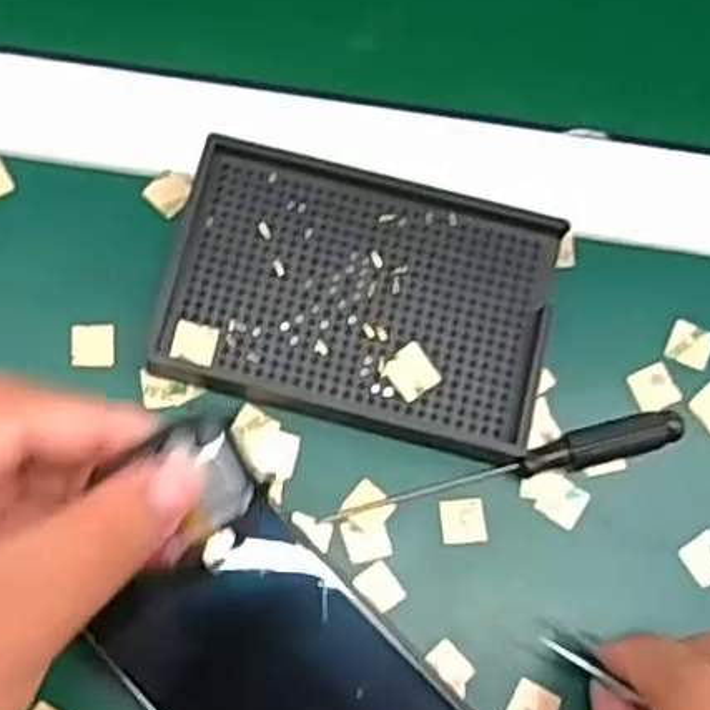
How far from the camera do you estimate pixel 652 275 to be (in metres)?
0.410

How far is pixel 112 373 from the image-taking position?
14.70 inches

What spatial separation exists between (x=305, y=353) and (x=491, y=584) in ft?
0.346

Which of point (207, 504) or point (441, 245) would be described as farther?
point (441, 245)

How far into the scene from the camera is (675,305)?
0.404 meters

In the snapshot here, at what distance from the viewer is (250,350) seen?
1.202ft

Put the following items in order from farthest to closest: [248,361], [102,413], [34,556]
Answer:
[248,361], [102,413], [34,556]

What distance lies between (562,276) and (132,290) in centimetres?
16.9

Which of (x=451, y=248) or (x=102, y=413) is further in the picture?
(x=451, y=248)

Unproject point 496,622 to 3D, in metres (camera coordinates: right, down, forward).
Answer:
(0.049, 0.094, 0.367)

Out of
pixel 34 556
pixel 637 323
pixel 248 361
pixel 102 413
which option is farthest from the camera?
pixel 637 323

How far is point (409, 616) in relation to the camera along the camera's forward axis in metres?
0.362

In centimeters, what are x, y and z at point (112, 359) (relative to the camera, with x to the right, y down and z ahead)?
(-9.0, 0.2, 37.5)

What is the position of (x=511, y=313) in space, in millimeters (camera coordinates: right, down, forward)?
(56, -15, 383)

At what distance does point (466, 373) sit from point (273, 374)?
2.72 inches

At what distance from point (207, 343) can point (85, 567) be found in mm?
133

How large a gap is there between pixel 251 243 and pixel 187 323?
3.8 centimetres

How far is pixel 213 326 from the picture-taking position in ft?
1.204

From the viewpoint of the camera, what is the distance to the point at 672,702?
0.302m

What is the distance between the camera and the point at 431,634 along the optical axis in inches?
14.19

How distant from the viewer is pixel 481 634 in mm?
365

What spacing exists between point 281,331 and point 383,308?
3.8 centimetres
